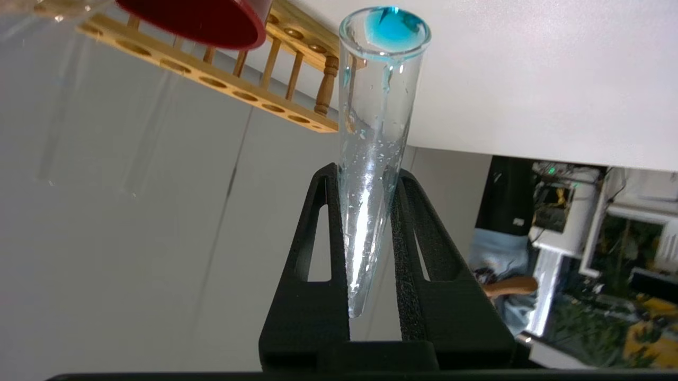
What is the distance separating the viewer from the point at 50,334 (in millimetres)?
418

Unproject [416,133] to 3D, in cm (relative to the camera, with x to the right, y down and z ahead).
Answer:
(15.3, -10.3, 64.4)

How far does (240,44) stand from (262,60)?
0.321 m

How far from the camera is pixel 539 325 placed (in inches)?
109.56

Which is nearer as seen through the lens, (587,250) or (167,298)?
(167,298)

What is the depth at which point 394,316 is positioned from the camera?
2.735ft

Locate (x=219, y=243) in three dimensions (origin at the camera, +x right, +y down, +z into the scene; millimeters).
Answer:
(-183, 86, 534)

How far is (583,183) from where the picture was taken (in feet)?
8.735

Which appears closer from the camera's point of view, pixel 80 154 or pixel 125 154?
pixel 80 154

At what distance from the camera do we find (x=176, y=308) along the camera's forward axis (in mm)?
512

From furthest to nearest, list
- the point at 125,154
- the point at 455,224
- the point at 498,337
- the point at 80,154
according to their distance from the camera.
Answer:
1. the point at 455,224
2. the point at 125,154
3. the point at 80,154
4. the point at 498,337

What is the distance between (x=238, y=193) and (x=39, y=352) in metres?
0.312

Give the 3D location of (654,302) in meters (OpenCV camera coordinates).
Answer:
(2.212, 0.797, 2.349)

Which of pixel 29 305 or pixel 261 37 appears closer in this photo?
pixel 261 37

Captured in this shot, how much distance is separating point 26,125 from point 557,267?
129.76 inches

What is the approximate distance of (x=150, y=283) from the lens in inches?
18.88

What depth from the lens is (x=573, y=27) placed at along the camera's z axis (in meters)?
0.223

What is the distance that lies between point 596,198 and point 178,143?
306.8 cm

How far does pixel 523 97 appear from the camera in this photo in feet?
1.153

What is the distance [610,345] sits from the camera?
97.61 inches

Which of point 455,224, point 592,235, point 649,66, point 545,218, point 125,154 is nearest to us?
point 649,66

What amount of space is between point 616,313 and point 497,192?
1657 millimetres

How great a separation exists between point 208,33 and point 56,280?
0.405 meters
